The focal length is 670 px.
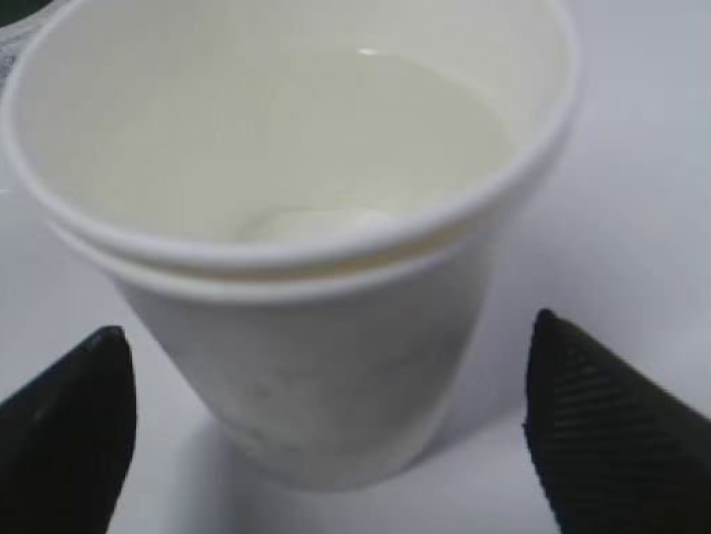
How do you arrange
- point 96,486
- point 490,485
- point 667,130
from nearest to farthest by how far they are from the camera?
point 96,486
point 490,485
point 667,130

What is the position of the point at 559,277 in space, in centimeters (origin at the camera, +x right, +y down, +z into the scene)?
(5.2, 0.3, 17.5)

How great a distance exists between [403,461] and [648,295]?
0.239 feet

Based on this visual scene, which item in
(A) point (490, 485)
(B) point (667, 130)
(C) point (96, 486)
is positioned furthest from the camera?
(B) point (667, 130)

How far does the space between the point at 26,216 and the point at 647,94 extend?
205 mm

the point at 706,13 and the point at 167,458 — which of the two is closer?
the point at 167,458

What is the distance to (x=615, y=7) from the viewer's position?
269mm

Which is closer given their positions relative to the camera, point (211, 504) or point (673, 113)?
point (211, 504)

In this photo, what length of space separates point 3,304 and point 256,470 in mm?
89

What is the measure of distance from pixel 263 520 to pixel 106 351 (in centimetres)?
5.8

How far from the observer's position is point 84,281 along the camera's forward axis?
0.623ft

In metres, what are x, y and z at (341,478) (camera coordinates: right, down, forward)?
(-0.003, 0.044, 0.145)

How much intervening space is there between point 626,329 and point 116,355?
0.380 feet

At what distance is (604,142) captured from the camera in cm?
21.0

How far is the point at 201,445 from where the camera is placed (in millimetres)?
155

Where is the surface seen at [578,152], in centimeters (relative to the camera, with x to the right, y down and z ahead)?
(6.8, -3.5, 20.8)

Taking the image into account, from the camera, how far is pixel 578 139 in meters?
0.212

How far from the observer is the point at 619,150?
8.15 inches

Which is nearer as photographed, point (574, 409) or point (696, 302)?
point (574, 409)

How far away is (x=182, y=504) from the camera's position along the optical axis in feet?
0.477

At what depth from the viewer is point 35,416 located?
85 mm

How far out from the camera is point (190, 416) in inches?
6.29

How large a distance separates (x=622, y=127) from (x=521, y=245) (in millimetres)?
63
